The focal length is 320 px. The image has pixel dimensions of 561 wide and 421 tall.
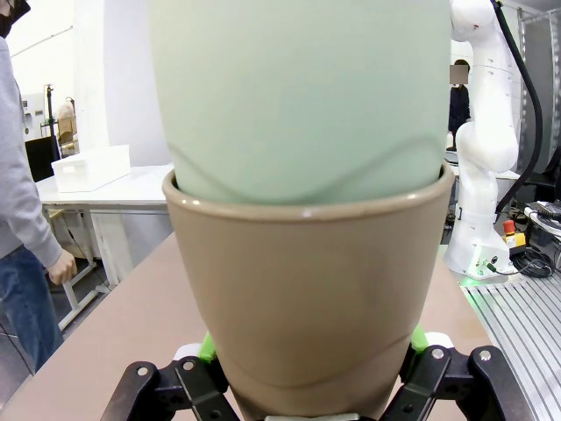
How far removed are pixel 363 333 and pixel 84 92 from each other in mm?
2156

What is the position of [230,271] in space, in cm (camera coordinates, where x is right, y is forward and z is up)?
(-1.1, 6.8, -1.2)

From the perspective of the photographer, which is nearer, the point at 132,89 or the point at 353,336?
the point at 353,336

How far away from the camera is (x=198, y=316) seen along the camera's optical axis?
44.6 cm

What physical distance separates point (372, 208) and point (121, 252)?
2219 mm

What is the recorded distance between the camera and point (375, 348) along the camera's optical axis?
0.078m

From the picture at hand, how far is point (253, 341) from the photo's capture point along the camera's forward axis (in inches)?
3.02

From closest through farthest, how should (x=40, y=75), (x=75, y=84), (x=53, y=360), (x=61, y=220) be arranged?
1. (x=53, y=360)
2. (x=75, y=84)
3. (x=61, y=220)
4. (x=40, y=75)

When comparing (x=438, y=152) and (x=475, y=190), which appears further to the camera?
(x=475, y=190)

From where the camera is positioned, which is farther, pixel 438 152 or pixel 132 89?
pixel 132 89

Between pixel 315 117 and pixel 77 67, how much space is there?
7.224 feet

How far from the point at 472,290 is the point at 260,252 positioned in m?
0.816

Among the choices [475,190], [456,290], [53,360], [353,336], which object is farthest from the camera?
[475,190]

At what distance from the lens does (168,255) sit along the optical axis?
2.065ft

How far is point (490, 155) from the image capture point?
24.31 inches

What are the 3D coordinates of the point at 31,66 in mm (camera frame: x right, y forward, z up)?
(-2822, 2472, 1689)

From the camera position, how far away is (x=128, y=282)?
0.526 metres

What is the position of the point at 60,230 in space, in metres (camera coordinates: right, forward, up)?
(-1.962, 2.338, -0.126)

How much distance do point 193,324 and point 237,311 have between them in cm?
39.5

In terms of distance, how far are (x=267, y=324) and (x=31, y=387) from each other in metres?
0.422

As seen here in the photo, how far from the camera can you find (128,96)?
187.1cm

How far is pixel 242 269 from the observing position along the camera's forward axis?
0.066 metres

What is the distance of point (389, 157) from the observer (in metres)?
0.061
